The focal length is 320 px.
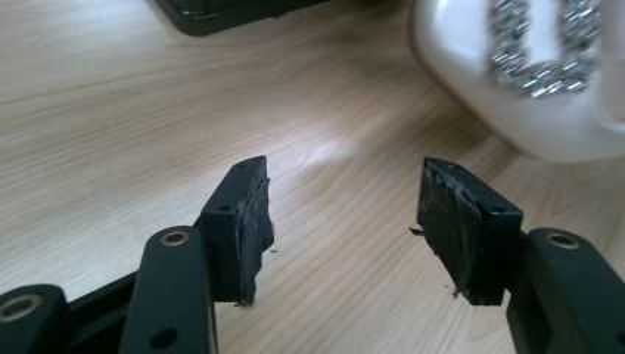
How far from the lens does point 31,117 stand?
0.456 feet

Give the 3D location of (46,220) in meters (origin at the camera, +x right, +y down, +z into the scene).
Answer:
(-0.104, 0.017, 0.125)

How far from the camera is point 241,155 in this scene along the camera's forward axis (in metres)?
0.165

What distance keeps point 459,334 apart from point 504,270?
0.110 m

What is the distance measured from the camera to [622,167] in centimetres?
28.9

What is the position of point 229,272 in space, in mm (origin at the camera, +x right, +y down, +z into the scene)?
(-19, 23, 76)

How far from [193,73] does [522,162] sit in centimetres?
24.1

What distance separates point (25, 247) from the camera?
11.9cm

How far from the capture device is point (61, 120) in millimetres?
143

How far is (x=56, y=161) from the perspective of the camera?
13.5 cm

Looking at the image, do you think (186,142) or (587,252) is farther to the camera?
(186,142)

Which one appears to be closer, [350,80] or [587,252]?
[587,252]

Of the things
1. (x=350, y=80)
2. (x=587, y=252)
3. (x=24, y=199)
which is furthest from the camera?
(x=350, y=80)

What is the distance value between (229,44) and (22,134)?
113 millimetres

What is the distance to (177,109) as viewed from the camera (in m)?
0.164

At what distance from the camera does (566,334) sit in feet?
0.166

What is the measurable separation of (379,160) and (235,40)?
11.6 cm

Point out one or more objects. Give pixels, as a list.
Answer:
- glittering buckle (538, 44)
